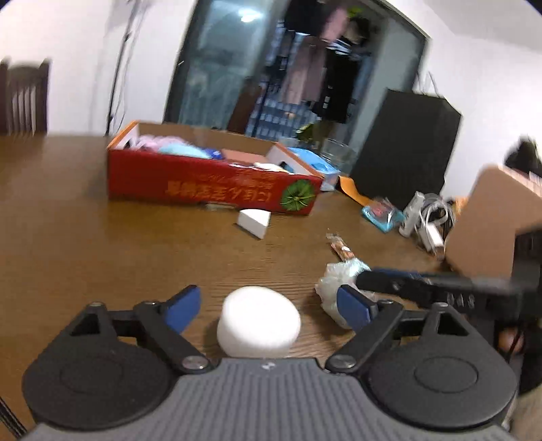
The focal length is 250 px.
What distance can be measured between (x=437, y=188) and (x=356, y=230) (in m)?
0.306

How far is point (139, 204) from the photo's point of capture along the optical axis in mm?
304

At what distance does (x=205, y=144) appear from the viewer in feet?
1.667

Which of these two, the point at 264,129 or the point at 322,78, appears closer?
the point at 322,78

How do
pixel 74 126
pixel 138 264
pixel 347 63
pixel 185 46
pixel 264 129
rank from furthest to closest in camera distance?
1. pixel 264 129
2. pixel 347 63
3. pixel 185 46
4. pixel 74 126
5. pixel 138 264

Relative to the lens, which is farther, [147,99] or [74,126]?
[147,99]

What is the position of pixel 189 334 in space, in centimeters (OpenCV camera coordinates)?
(-6.1, 8.2, 17.4)

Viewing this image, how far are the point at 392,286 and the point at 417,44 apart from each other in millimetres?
3055

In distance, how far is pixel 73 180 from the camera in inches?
11.83

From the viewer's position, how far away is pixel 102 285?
178 mm

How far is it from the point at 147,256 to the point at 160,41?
1.814m

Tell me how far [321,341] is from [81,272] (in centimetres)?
22.6

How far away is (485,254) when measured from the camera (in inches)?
13.18

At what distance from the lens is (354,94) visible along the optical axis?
10.122 ft

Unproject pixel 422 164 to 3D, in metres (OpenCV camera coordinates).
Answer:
(0.348, -0.140, 0.491)

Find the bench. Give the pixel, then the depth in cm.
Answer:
(85,237), 21.7 cm

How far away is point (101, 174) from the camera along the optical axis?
34.2 cm

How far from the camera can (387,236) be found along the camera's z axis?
18.21 inches
